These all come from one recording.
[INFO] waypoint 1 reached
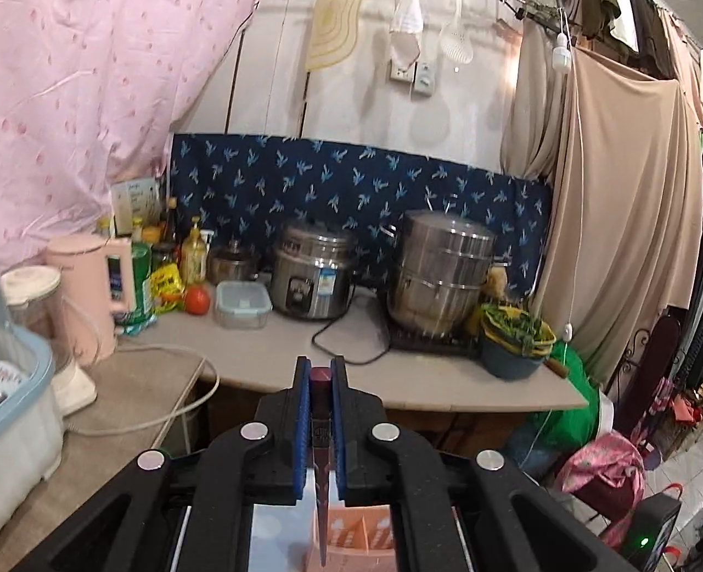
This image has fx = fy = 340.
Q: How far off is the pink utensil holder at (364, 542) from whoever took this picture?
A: 32.8 cm
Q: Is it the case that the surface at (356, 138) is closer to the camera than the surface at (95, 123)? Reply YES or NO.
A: NO
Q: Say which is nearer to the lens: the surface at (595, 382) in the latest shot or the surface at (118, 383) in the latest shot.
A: the surface at (118, 383) in the latest shot
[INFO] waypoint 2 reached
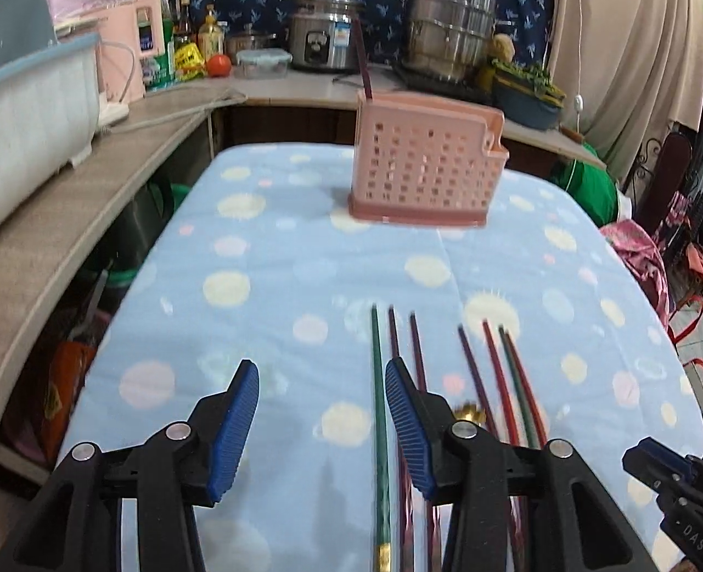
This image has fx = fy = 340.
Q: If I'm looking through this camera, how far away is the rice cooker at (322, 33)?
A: 76.2 cm
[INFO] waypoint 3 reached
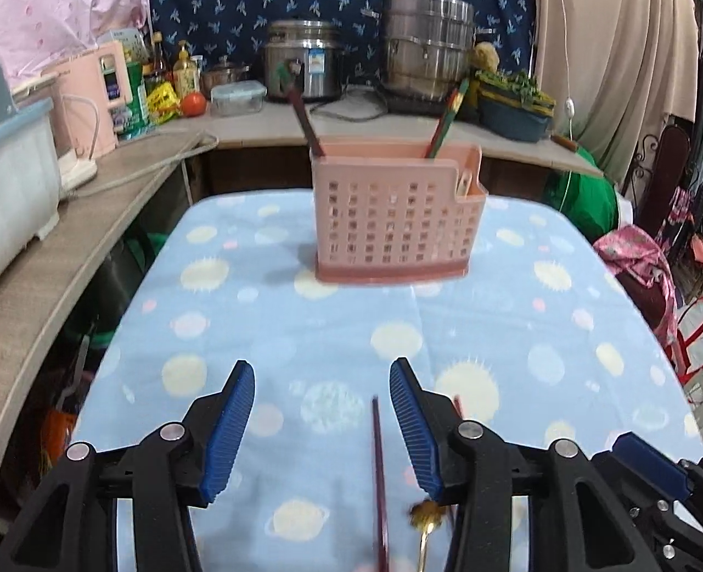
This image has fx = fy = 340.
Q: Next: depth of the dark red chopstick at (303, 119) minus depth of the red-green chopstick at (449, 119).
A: -7.1 cm
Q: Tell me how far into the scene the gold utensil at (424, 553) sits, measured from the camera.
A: 17.8 cm
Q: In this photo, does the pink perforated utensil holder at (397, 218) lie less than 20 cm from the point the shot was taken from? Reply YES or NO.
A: NO
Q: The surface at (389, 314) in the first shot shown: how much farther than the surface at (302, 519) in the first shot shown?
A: 55.9 cm
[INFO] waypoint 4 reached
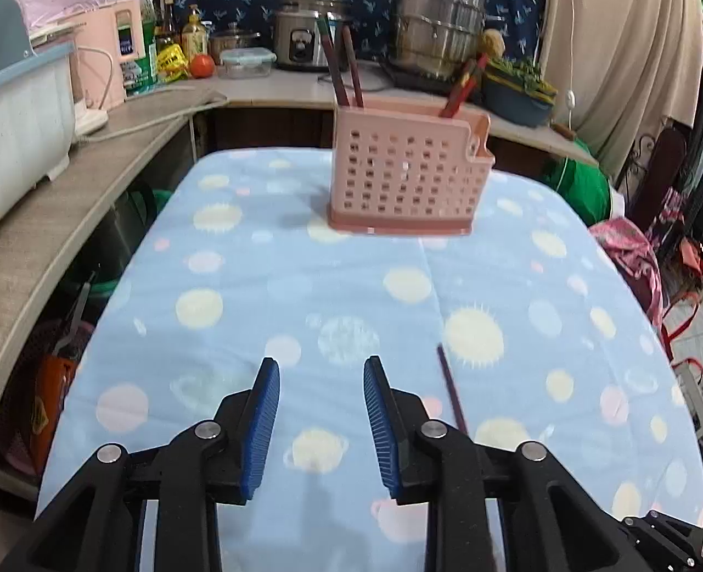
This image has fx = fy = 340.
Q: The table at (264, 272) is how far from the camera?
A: 32.7 cm
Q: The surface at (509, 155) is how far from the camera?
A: 86.9 cm
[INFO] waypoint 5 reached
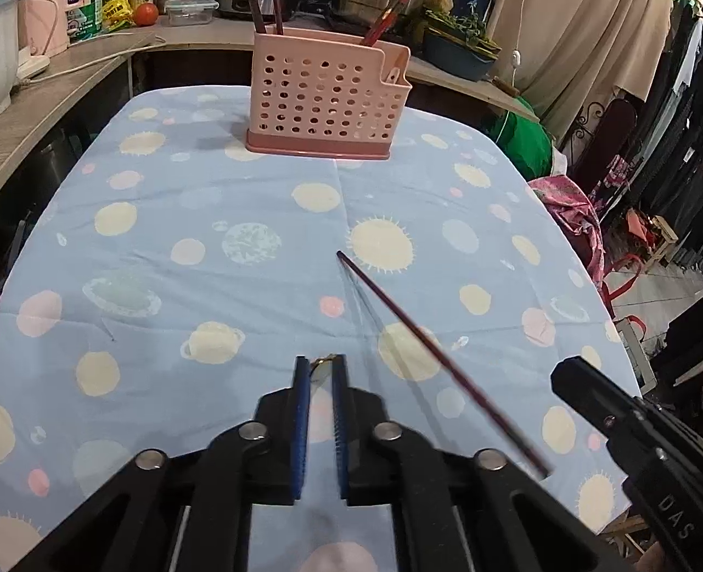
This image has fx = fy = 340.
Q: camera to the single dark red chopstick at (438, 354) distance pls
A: 25.9 cm
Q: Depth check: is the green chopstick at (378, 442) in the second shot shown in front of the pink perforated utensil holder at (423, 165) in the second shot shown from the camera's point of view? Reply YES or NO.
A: YES
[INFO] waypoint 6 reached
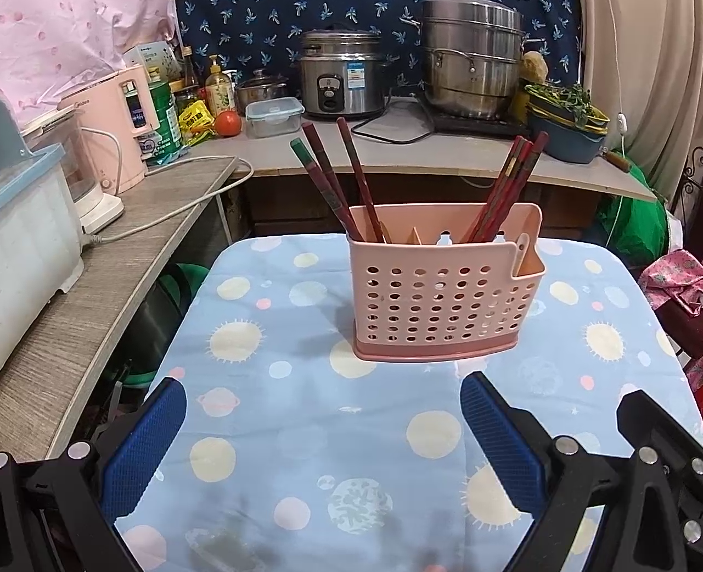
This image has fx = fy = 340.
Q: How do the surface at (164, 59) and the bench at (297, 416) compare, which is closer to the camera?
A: the bench at (297, 416)
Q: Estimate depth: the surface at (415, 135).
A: 76.2 cm
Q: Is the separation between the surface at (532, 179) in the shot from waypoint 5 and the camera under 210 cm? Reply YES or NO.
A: YES
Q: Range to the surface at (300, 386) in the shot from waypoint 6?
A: 32.3 cm
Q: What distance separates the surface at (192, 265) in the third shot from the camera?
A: 39.1 cm
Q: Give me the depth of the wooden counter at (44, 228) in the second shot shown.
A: 23.1 cm
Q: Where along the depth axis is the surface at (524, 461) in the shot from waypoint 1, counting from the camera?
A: 98.9 cm
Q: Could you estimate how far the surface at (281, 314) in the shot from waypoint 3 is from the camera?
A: 34.0 cm
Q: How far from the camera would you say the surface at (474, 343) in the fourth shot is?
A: 29.7 cm
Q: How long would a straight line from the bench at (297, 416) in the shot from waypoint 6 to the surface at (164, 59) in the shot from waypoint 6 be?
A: 117.7 cm
